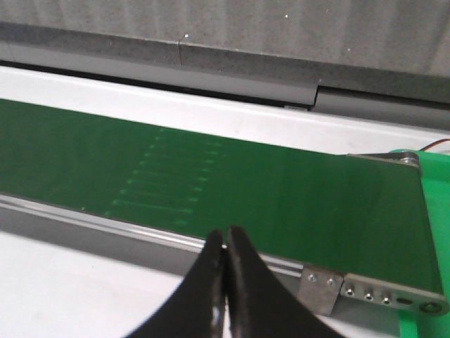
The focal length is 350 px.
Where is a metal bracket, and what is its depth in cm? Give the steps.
Position in the image: (319, 289)
Edges: (300, 286), (337, 295)
Apparent size = sqrt((337 - 300)^2 + (295 - 286)^2) = 38 px
Actual size ≈ 3.3 cm
Distance = focal length * actual size / apparent size = 350 * 3.3 / 38 = 30.4 cm
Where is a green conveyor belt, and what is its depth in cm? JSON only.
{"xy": [339, 213], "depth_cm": 33.7}
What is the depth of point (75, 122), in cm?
44.5
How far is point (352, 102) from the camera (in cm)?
55.9
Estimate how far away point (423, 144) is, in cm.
52.2
